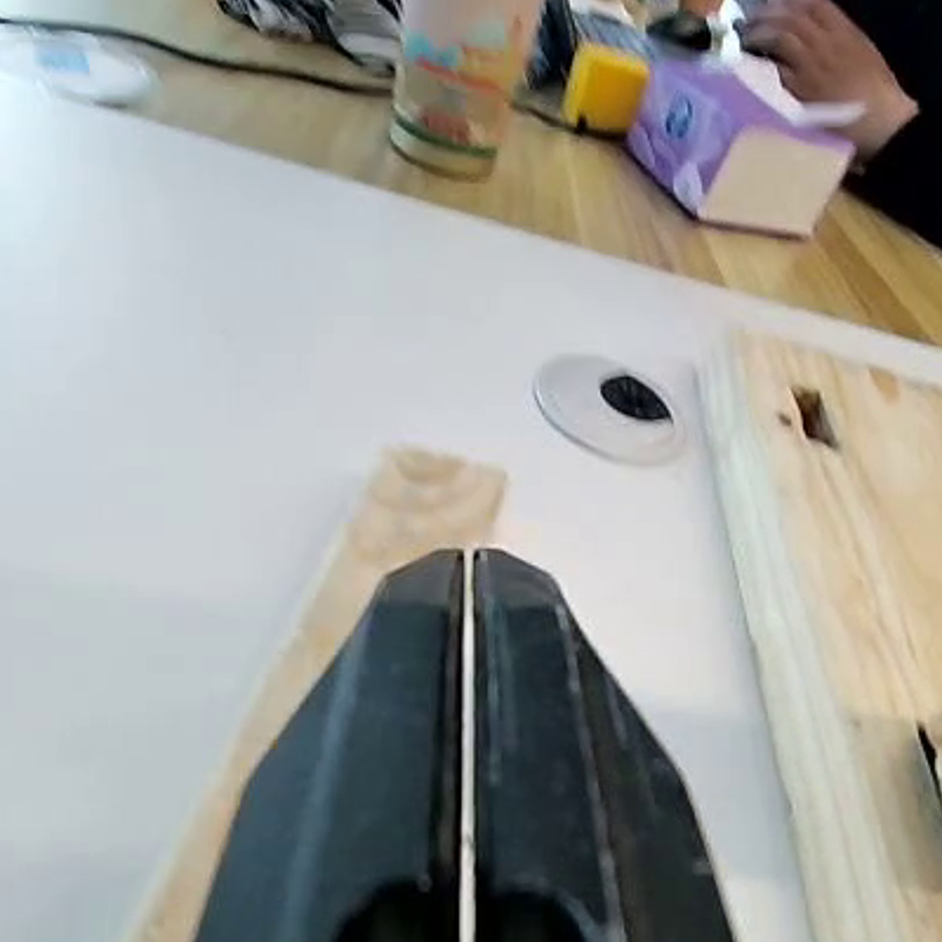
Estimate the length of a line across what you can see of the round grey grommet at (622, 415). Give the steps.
Physical size ≈ 5.5 cm
Edges: (537, 373), (681, 445)
Size in the image = √((681 − 537)² + (445 − 373)²) = 161 px
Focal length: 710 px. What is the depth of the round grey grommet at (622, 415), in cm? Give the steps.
Depth = focal length × physical size ÷ size in the image = 710 × 5.5 ÷ 161 = 24.3 cm
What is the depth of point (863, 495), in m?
0.217
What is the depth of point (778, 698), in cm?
17.7
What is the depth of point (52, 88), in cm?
31.0
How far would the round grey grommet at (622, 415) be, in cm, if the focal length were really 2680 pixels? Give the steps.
Depth = focal length × physical size ÷ size in the image = 2680 × 5.5 ÷ 161 = 91.6 cm
